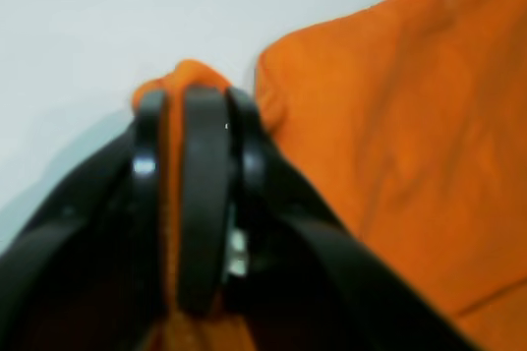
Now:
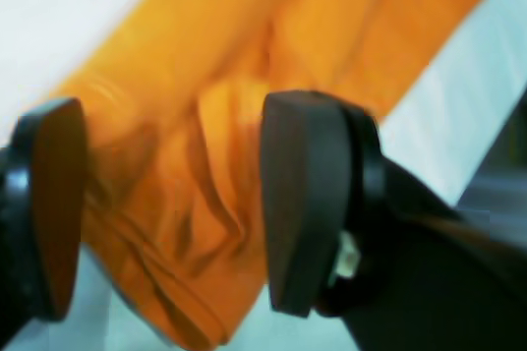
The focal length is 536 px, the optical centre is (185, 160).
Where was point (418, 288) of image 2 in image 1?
on the gripper
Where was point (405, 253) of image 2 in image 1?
on the gripper
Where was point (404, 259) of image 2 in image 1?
on the gripper
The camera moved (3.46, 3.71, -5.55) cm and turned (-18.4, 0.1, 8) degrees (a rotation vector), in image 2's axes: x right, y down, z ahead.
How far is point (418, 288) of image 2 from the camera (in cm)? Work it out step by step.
Same point in image 1: it moves with the camera, so can't triangulate
Depth ≈ 7.9 cm
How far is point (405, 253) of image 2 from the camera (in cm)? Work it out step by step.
Same point in image 1: it moves with the camera, so can't triangulate
Depth ≈ 8.2 cm
